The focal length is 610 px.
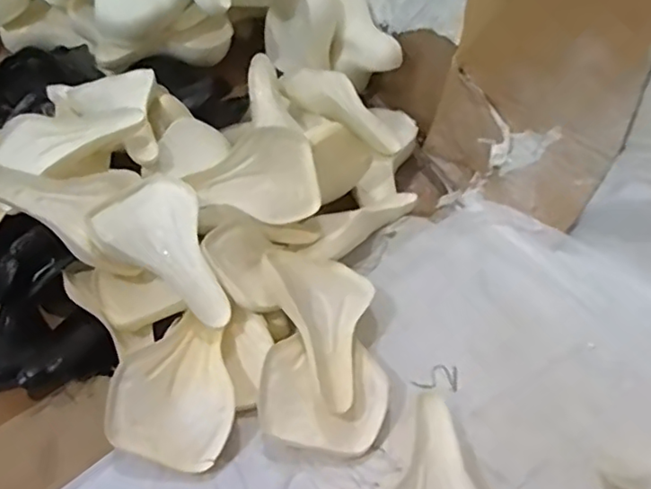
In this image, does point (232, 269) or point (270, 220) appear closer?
point (232, 269)

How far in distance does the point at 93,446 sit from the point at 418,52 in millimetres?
803

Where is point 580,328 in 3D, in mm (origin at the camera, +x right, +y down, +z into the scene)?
(297, 99, 748)

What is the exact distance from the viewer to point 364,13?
3.439ft

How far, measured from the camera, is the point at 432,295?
788 millimetres

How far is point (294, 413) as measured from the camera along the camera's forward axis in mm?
640

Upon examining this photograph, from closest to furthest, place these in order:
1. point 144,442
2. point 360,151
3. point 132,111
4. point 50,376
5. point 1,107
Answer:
point 144,442 → point 50,376 → point 132,111 → point 360,151 → point 1,107

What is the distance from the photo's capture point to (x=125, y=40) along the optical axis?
3.562 ft

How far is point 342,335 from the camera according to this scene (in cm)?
68.2

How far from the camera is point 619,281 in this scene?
2.579 feet

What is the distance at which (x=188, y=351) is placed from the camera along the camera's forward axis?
686 millimetres

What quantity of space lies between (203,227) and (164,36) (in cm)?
52.4

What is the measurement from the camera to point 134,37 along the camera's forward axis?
3.545 ft

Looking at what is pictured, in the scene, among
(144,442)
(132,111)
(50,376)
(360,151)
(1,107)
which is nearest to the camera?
(144,442)

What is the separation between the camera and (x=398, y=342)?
0.740 m

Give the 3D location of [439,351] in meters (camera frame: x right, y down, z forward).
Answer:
(0.132, 0.125, 0.729)

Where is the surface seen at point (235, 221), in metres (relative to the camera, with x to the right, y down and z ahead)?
(-0.120, -0.030, 0.796)

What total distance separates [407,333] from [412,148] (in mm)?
409

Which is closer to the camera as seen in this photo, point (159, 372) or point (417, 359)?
point (159, 372)

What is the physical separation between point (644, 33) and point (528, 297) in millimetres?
318

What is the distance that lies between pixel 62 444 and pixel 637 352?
0.660 meters

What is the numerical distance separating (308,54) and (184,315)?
1.944 feet
